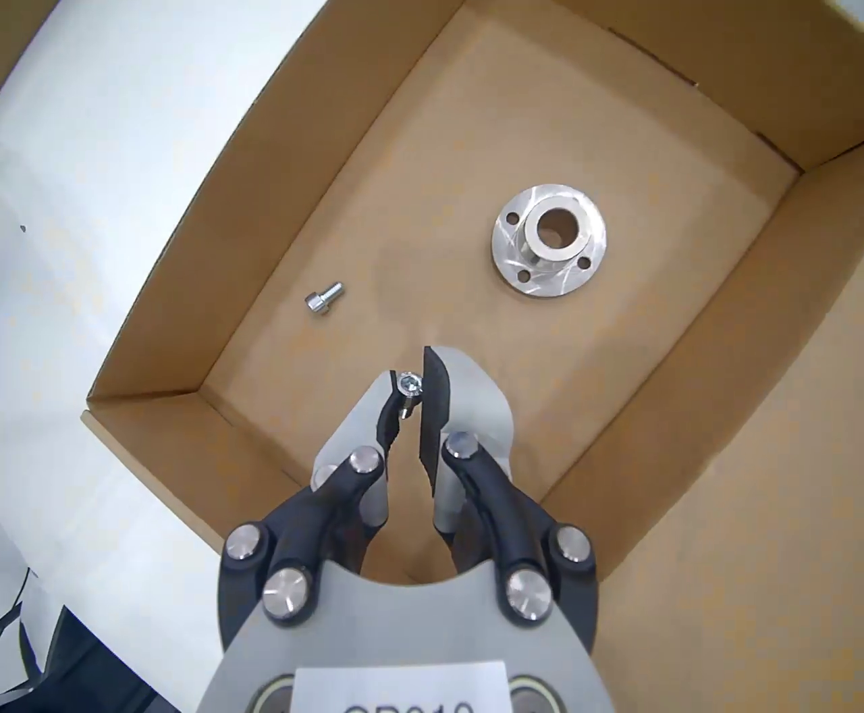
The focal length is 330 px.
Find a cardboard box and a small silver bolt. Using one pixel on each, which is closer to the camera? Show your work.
Cardboard box: at (712, 129), depth ≈ 14.8 cm
Small silver bolt: at (319, 303), depth ≈ 17.6 cm
Depths: 14.8 < 17.6
Closer to the camera: cardboard box
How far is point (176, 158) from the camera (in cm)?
20.0
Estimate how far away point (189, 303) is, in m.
0.152
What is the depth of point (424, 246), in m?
0.175
